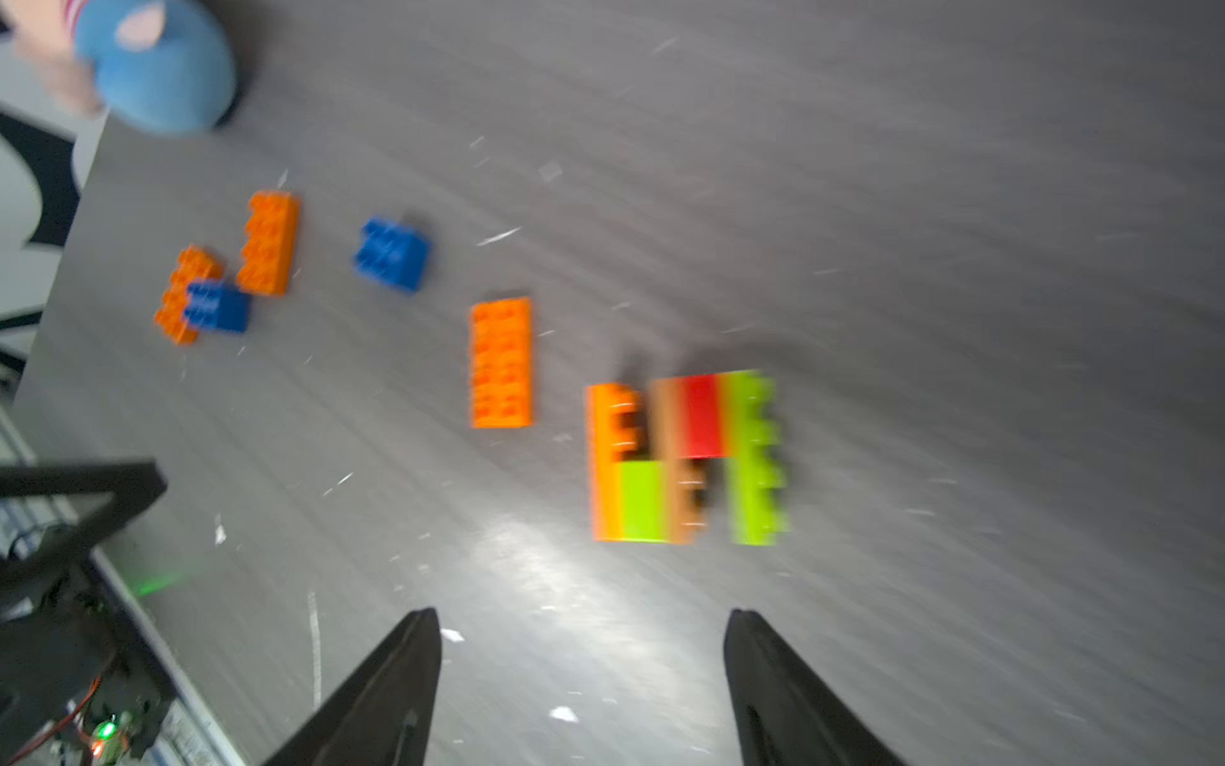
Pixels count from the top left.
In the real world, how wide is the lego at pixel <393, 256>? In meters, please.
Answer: about 0.037 m
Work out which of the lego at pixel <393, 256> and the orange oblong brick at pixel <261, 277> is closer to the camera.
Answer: the lego
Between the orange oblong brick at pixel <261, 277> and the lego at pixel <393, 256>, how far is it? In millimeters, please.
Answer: about 121 mm
